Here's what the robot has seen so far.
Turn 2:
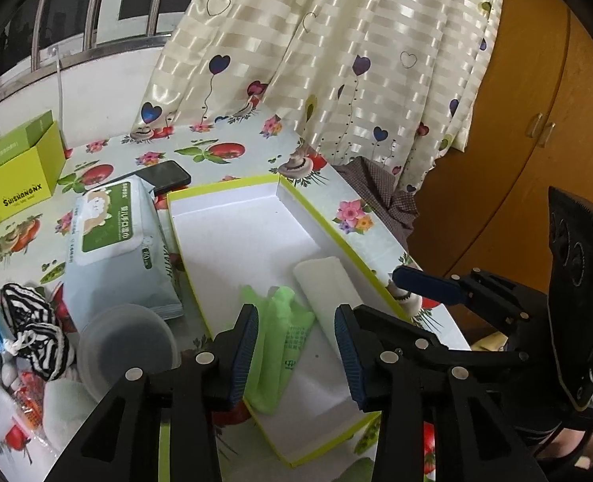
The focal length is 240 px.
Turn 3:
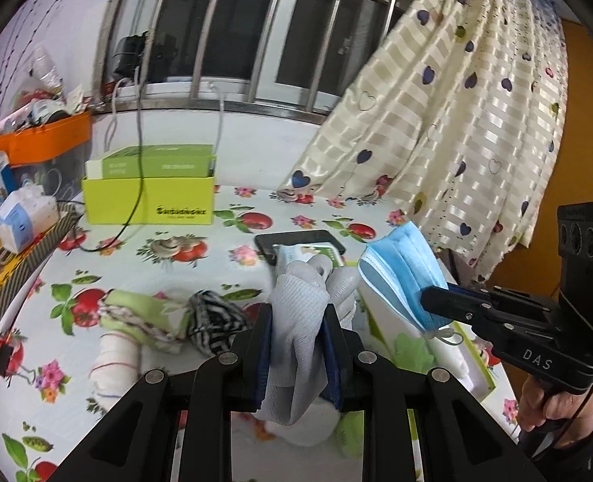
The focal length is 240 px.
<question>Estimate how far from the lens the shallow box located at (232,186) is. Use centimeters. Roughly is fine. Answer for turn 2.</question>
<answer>About 29 centimeters from the camera.</answer>
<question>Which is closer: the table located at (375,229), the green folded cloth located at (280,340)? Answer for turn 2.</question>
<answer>Going with the green folded cloth.</answer>
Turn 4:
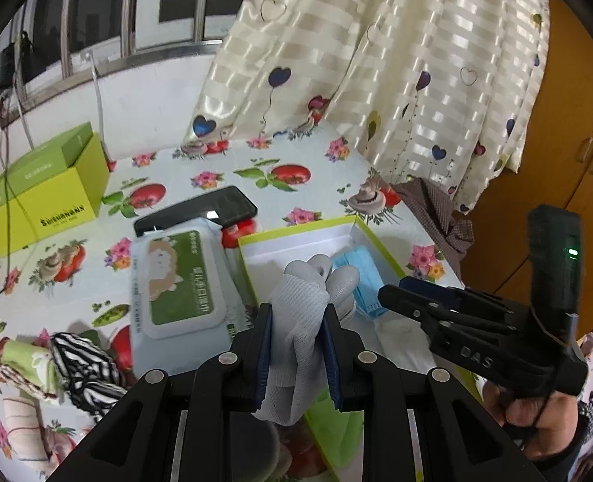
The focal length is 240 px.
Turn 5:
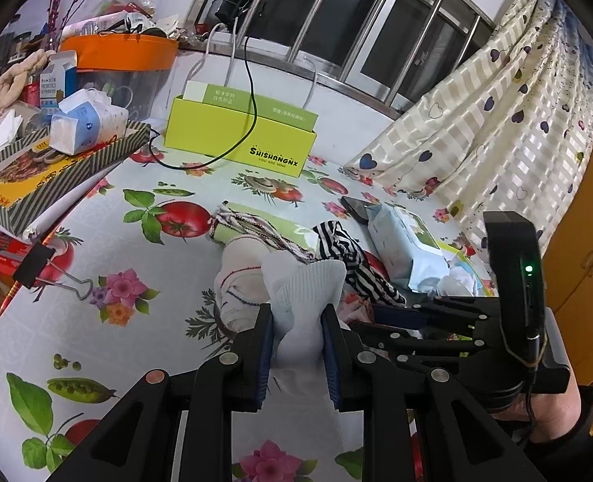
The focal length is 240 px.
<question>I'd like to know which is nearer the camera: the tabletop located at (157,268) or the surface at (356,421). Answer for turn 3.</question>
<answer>That would be the surface at (356,421).</answer>
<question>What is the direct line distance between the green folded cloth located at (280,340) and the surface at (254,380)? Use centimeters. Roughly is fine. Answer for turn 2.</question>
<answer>Estimated: 4 centimeters.</answer>
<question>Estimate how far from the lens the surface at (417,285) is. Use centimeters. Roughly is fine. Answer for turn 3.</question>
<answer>I'd estimate 15 centimeters.</answer>
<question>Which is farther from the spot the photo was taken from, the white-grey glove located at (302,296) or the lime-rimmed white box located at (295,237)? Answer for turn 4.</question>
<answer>The lime-rimmed white box is the more distant one.</answer>
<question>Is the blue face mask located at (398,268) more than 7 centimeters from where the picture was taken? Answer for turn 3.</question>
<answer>yep</answer>
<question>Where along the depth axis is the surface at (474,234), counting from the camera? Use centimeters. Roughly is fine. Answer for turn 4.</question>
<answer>It's roughly 77 centimeters from the lens.</answer>
